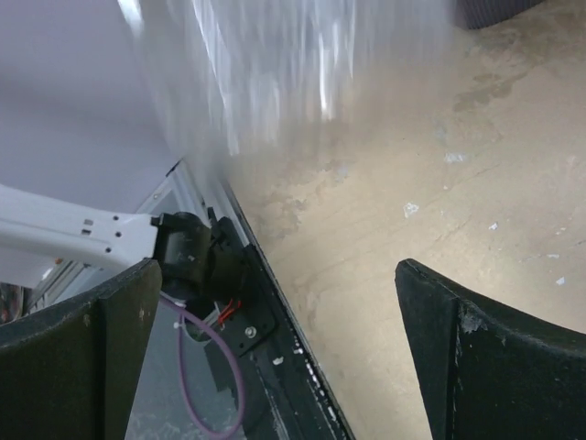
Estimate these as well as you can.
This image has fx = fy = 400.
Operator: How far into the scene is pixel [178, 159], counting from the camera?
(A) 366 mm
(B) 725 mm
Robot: B
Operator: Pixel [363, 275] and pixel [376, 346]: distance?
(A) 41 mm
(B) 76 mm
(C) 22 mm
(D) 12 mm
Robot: B
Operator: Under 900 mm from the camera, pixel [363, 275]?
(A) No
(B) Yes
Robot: B
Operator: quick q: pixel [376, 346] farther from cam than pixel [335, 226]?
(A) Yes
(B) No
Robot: B
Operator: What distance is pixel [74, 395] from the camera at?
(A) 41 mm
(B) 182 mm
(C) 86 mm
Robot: C
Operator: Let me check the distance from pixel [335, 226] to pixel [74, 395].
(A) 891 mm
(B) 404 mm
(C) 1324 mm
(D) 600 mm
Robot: B
